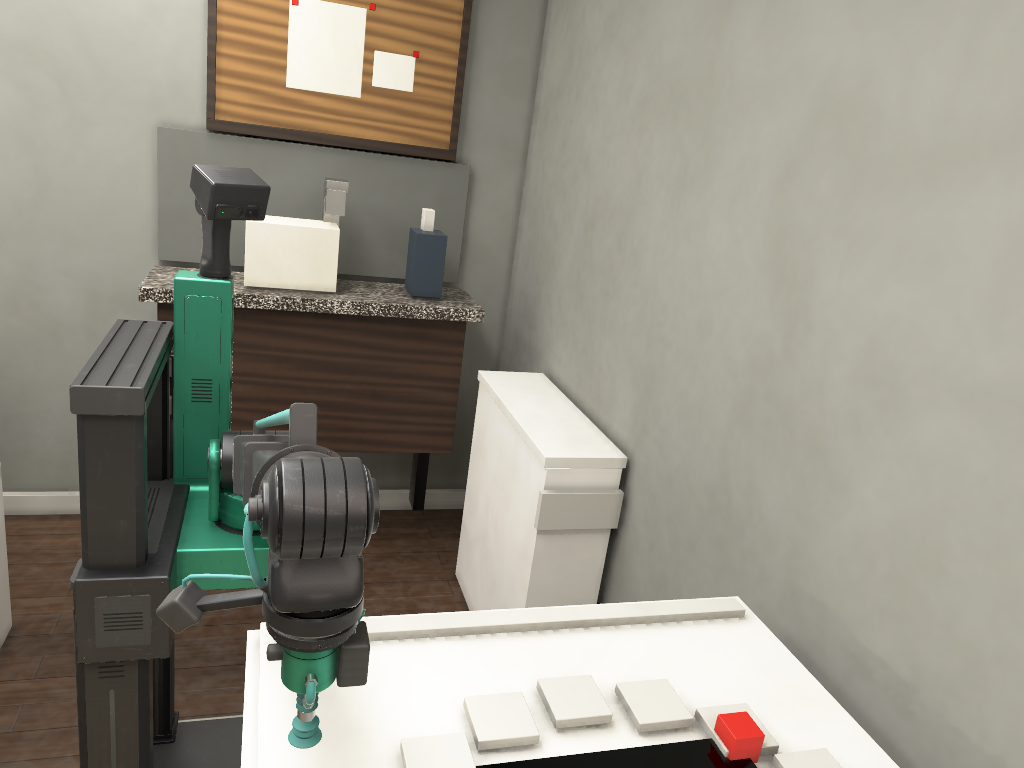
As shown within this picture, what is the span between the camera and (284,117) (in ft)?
9.803

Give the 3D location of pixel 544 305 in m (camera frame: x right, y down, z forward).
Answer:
(0.128, -0.309, 3.066)

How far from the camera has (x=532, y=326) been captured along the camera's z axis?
3.195 metres

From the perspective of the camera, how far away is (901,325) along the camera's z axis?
134.5cm

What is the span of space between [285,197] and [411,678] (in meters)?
2.358

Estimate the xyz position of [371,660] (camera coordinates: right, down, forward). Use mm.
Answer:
(-221, 435, 1227)

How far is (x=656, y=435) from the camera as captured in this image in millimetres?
2162

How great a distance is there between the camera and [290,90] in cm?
296.3

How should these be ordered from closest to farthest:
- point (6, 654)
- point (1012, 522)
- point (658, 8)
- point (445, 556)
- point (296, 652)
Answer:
point (296, 652) → point (1012, 522) → point (658, 8) → point (6, 654) → point (445, 556)

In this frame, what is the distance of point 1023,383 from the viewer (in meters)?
1.125

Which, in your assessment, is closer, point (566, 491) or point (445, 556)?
point (566, 491)

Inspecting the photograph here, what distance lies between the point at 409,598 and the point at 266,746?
200.4 centimetres

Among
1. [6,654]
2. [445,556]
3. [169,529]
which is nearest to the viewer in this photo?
[169,529]

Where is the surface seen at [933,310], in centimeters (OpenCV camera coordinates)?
(69.3, -12.1, 128.2)

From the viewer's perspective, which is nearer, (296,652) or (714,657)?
(296,652)

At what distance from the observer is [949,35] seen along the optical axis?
4.169 feet

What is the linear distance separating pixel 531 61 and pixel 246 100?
3.760 ft

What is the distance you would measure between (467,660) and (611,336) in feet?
4.596

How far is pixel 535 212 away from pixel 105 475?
7.333 ft

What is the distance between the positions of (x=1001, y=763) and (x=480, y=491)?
1951 mm

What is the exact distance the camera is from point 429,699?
1.161 metres

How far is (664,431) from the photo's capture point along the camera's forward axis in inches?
83.47
